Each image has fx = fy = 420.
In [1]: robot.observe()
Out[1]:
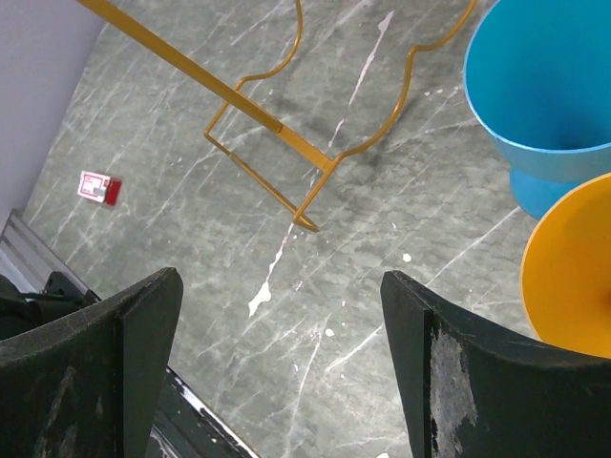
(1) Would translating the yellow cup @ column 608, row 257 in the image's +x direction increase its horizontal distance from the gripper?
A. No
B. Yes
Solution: B.
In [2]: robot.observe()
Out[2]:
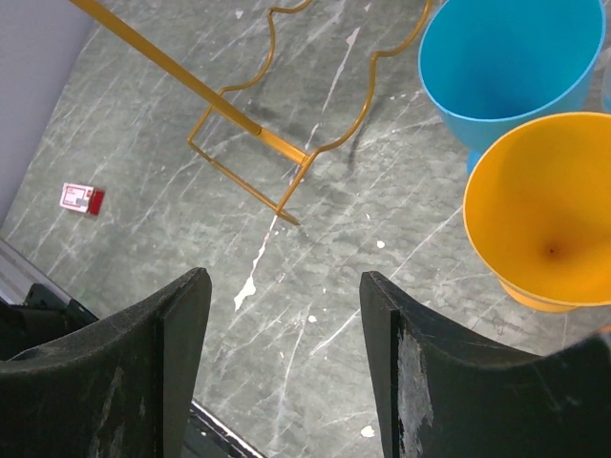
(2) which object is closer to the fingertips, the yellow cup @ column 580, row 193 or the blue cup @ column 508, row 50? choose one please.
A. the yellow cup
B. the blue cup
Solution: A.
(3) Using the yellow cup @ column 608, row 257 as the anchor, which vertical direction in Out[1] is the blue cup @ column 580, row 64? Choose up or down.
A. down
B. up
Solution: B.
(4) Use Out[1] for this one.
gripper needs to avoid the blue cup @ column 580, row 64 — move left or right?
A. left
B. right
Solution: A.
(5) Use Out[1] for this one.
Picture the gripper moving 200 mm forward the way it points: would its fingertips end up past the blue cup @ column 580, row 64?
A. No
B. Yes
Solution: B.
